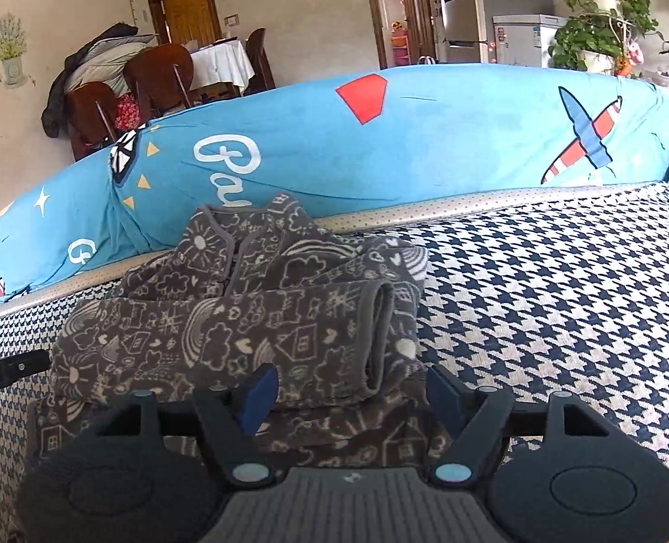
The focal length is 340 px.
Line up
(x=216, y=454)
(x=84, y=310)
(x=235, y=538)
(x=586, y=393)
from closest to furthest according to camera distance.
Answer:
(x=235, y=538) < (x=216, y=454) < (x=586, y=393) < (x=84, y=310)

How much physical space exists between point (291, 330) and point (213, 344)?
6.5 cm

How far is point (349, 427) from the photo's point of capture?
192 millimetres

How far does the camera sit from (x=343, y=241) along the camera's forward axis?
1.185 ft

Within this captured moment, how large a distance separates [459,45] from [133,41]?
203.9 centimetres

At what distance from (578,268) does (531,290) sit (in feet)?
0.22

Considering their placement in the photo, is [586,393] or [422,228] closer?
[586,393]

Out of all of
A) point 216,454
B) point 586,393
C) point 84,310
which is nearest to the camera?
point 216,454

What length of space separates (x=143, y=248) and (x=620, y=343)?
55.8 centimetres

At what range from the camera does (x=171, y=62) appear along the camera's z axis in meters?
1.25

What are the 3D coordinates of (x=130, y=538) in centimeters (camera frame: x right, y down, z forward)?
(-3.2, 4.0, 3.4)

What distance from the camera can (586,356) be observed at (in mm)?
208

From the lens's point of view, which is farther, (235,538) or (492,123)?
(492,123)

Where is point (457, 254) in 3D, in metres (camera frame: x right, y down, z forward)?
(0.122, -0.018, 0.328)

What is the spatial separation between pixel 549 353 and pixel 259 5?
4.31 metres

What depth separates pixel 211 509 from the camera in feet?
0.14

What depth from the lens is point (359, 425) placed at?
192mm

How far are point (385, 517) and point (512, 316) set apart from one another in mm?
255

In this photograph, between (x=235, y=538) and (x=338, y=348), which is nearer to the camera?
(x=235, y=538)

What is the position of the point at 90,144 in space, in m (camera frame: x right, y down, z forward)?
(-1.301, -0.692, 1.408)

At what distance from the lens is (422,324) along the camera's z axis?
0.27 m

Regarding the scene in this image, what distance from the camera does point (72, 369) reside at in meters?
0.26

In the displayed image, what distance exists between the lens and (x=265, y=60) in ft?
6.28
